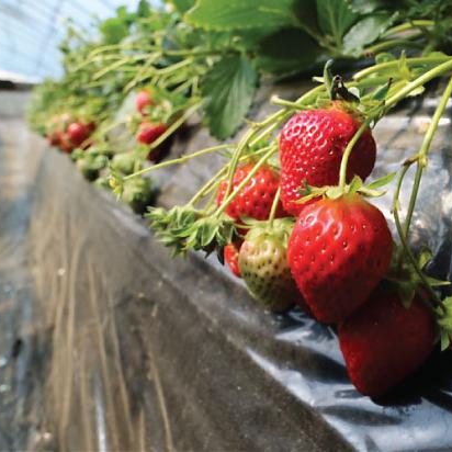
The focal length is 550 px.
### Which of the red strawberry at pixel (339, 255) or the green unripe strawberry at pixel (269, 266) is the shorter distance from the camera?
The red strawberry is closest.

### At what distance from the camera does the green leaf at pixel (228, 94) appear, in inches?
It's 14.8 inches away.

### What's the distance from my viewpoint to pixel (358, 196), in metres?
Looks like 0.171 metres.

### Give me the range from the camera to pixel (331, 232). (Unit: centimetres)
Depth: 16.6 centimetres.

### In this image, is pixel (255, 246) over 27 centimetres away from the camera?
No.

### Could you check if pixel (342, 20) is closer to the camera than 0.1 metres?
No.

